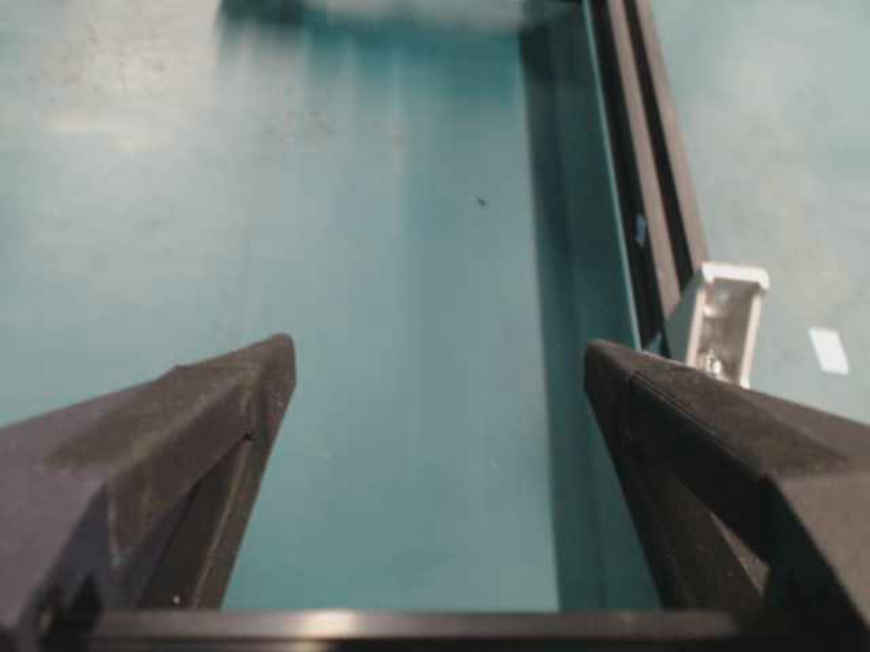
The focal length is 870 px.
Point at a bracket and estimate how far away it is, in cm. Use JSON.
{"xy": [721, 319], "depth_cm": 24.6}
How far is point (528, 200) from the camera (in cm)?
33.1
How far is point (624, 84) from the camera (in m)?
0.333
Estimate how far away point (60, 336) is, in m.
0.263
